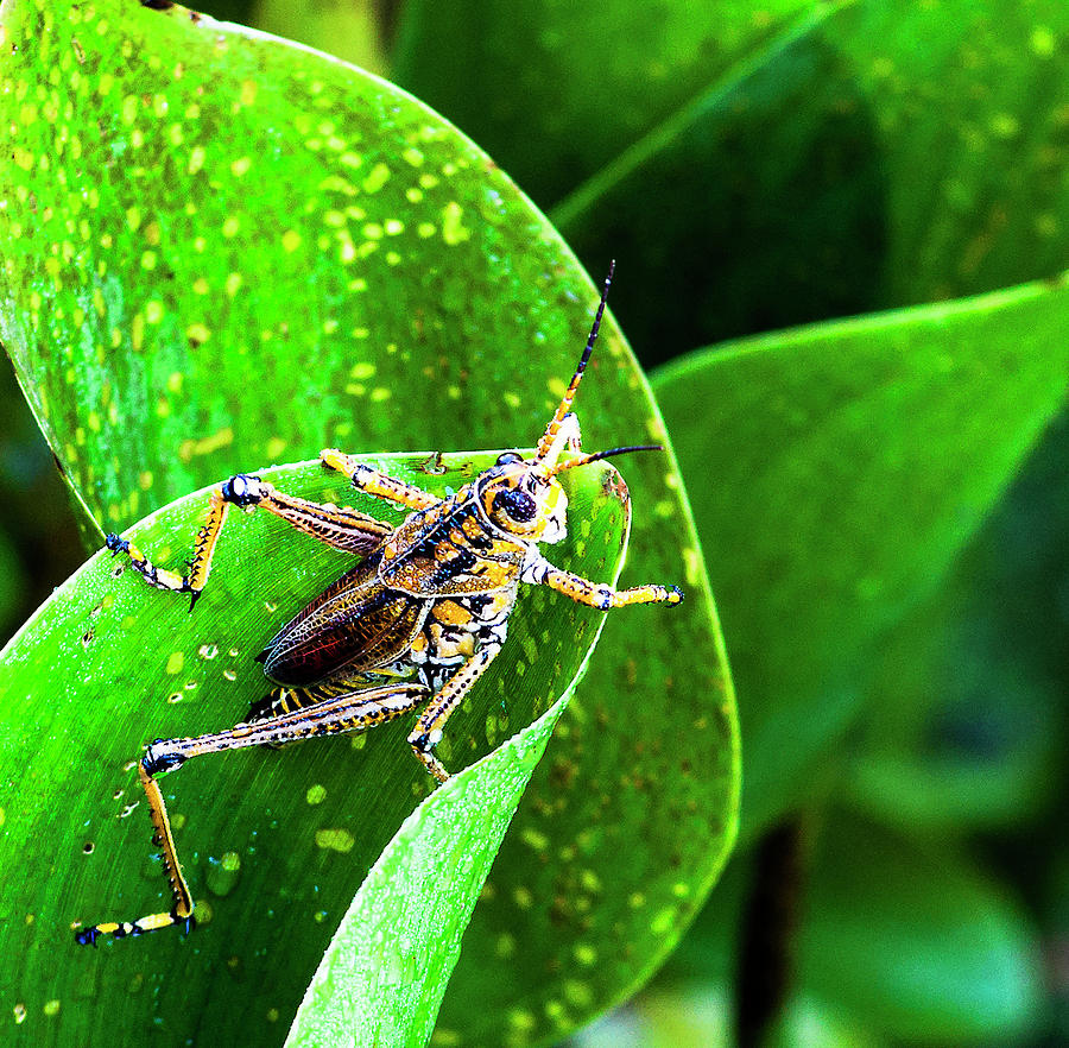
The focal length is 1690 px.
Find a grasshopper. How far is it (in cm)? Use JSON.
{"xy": [384, 608], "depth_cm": 19.1}
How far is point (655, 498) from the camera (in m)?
0.157
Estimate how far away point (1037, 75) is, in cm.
19.8
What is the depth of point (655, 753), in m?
0.168
